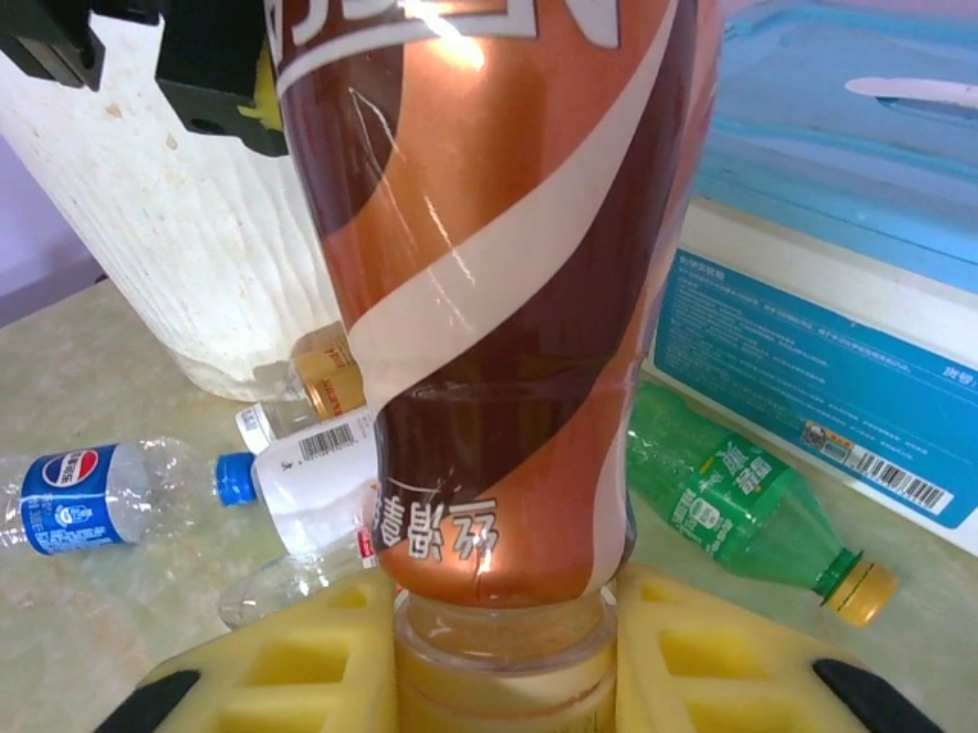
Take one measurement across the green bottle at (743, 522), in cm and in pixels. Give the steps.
Real size ≈ 5.9 cm
Opposite edges: (717, 563), (784, 462)
Size in the image = √((784 - 717)² + (563 - 462)²) = 121 px
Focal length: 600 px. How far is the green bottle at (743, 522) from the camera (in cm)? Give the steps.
Depth = focal length × real size / size in the image = 600 × 5.9 / 121 = 29.3 cm
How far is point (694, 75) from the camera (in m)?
0.07
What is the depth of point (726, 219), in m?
0.28
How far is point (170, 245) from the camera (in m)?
0.32
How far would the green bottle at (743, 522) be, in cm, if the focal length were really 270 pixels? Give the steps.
Depth = focal length × real size / size in the image = 270 × 5.9 / 121 = 13.2 cm
